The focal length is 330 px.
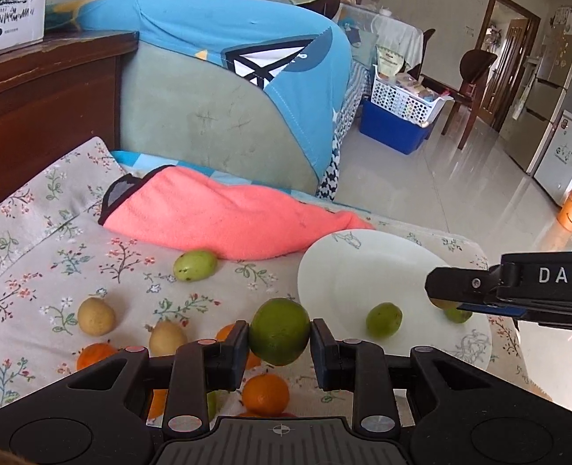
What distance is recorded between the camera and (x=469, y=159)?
2.064 m

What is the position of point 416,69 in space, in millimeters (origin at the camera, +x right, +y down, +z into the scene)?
(1042, -1316, 2269)

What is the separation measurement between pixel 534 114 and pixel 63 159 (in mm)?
3489

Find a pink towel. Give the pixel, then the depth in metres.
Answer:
[220,217], 0.312 metres

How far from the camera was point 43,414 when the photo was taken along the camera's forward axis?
5.0cm

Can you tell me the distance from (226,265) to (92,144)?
10.01 inches

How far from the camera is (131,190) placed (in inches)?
11.69

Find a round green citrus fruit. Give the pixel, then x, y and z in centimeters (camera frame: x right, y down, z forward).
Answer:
(279, 330), at (-0.3, 4.1, 13.2)

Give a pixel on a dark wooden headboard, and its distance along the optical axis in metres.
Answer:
(17, 111), 0.236 metres

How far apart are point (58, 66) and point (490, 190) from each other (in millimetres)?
2048

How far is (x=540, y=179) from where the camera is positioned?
222.2 cm

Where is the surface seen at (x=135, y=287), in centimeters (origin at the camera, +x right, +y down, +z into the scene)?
(-12.5, 4.4, 25.1)

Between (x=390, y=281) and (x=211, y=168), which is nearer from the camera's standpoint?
(x=390, y=281)

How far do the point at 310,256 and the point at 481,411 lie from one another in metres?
0.254

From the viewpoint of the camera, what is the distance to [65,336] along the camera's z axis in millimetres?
197

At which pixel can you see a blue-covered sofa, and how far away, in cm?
(216, 89), 39.8 cm

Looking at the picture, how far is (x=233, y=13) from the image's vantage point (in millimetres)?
342

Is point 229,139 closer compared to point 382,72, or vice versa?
point 229,139

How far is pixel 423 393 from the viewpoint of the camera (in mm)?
76

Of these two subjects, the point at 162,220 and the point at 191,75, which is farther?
the point at 191,75

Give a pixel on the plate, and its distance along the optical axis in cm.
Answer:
(348,261), 32.6 cm

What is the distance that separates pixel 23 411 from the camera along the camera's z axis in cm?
4.9
